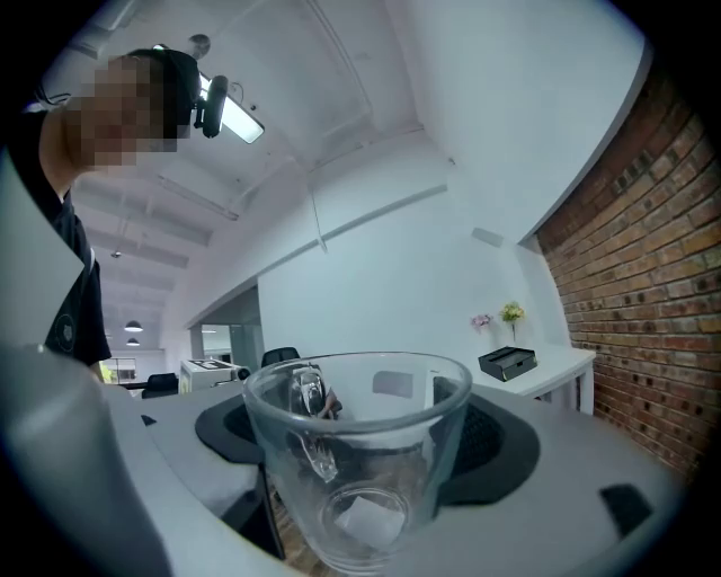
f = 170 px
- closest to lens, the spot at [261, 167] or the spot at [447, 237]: the spot at [447, 237]
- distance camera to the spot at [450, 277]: 1.2 m
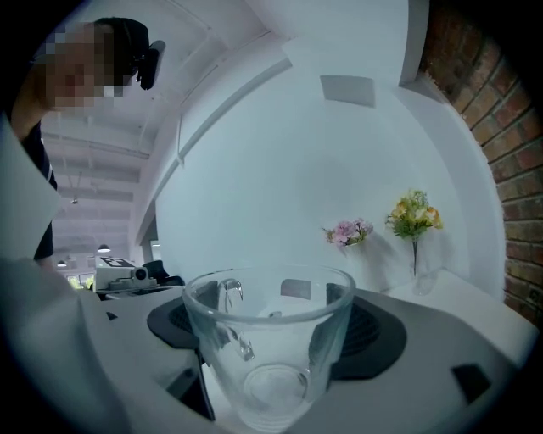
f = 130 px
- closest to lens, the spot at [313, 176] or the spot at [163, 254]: the spot at [313, 176]
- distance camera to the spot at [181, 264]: 1.0 m
